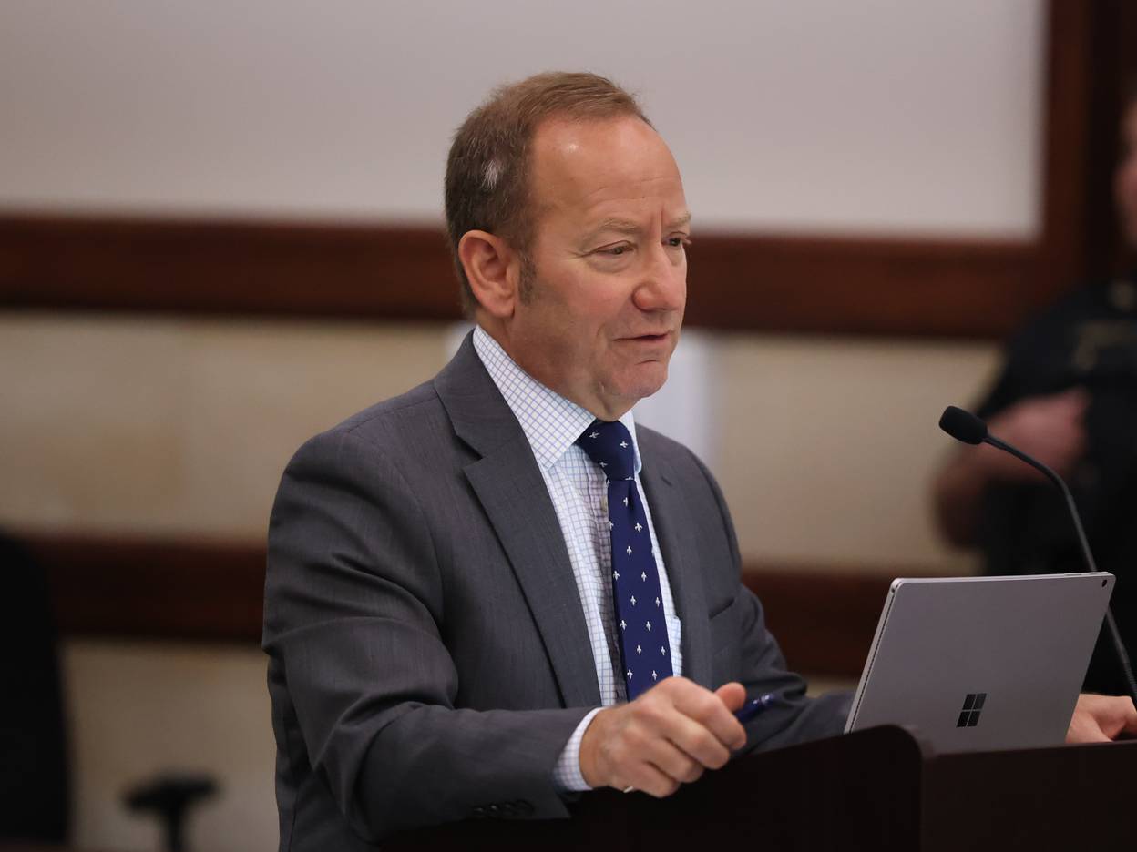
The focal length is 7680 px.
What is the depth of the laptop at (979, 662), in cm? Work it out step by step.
Endpoints: (846, 730), (1113, 578)
Actual span ≈ 20.5 cm
Apparent span = sqrt((1113 - 846)^2 + (730 - 578)^2) = 307 px
Distance = focal length * actual span / apparent span = 7680 * 20.5 / 307 = 512.8 cm
